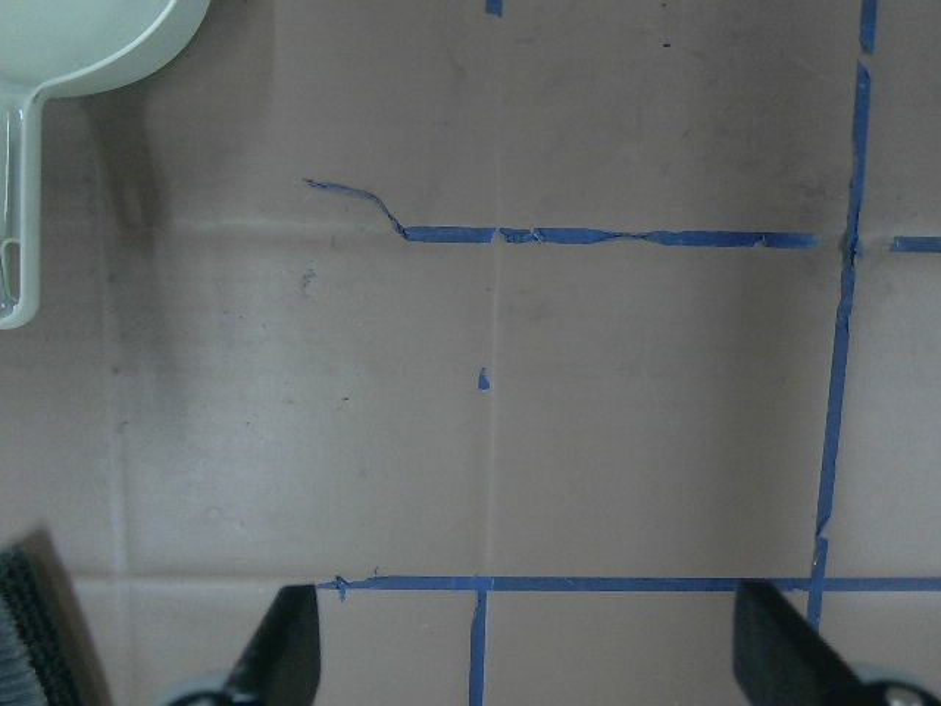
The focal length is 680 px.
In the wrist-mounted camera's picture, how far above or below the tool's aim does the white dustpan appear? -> Up: 217 mm
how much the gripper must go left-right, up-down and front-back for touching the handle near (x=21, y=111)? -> Left: 255 mm, then up: 164 mm, then forward: 223 mm
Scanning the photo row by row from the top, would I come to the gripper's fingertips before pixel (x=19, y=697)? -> Yes
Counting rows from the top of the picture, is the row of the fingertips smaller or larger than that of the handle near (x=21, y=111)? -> Larger
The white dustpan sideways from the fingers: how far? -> Left: 260 mm
